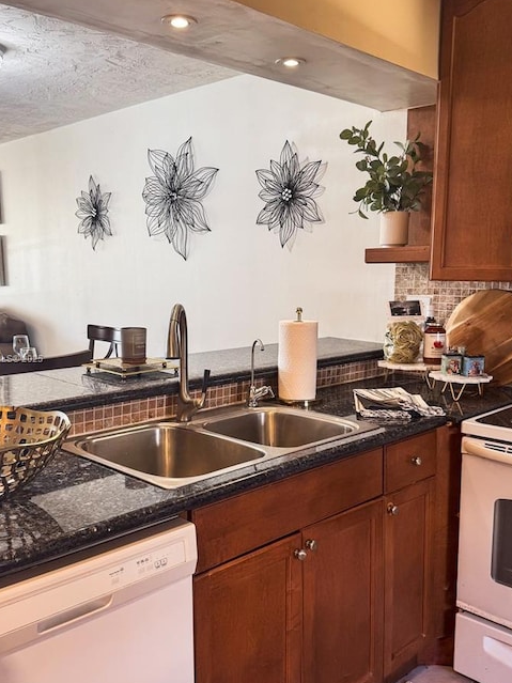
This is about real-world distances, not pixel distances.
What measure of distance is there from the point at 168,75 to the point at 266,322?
1511 millimetres

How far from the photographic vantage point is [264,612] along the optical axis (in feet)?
5.30

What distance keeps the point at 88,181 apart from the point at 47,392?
3.28m

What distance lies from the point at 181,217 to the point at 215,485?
2842 millimetres

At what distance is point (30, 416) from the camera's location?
161 centimetres

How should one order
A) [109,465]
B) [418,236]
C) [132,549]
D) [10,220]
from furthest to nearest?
[10,220], [418,236], [109,465], [132,549]

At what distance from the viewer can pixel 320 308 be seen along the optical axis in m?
3.35

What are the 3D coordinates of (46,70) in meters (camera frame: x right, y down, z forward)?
(-1.19, -1.53, 3.65)

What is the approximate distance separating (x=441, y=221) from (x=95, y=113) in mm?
3005

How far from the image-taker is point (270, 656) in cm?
164

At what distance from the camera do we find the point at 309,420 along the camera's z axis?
2182 mm

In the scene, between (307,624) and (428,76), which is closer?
(307,624)

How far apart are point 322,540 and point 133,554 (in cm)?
67

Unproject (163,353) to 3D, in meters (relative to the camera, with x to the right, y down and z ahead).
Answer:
(-0.64, 0.08, 4.41)

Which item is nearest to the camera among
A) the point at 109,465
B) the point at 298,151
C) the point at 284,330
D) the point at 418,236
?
the point at 109,465

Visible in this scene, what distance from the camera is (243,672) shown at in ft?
5.15

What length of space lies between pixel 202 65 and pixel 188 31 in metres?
1.62

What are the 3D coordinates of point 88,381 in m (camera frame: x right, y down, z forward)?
(-0.55, 0.13, 2.09)

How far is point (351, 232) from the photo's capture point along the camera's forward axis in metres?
3.17

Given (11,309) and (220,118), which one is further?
(11,309)

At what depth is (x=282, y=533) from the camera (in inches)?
65.1

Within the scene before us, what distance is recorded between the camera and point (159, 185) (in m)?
4.19

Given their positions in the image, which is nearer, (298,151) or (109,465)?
(109,465)
